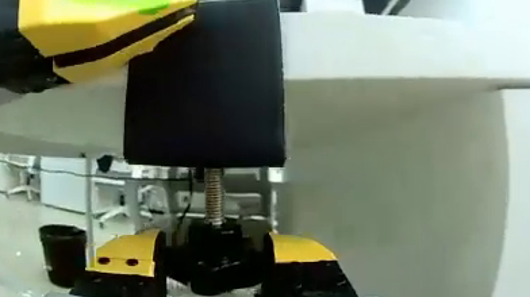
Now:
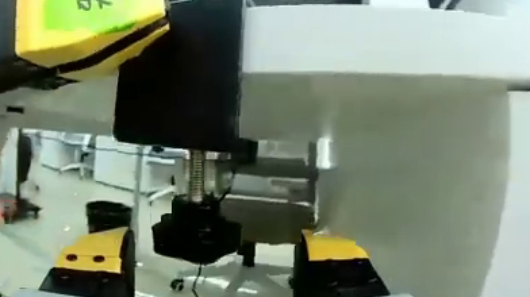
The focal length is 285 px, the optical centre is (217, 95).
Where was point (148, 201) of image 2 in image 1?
[98, 223]
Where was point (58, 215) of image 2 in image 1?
[10, 240]
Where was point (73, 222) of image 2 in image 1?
[25, 246]
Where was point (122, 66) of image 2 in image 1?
[131, 62]
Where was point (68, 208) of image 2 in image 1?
[19, 232]
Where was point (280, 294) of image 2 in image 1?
out of view
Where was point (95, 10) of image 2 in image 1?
out of view
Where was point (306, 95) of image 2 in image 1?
[327, 90]
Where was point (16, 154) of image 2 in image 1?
out of view
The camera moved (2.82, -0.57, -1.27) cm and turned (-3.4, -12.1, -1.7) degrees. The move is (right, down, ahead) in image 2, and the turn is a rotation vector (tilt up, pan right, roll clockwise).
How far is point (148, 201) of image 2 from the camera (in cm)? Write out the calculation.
In image 1: (98, 223)
Lens distortion: too large to triangulate
Estimated depth: about 219.3 cm
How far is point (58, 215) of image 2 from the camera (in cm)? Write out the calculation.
In image 1: (10, 240)
Lens distortion: too large to triangulate
Estimated depth: about 162.7 cm
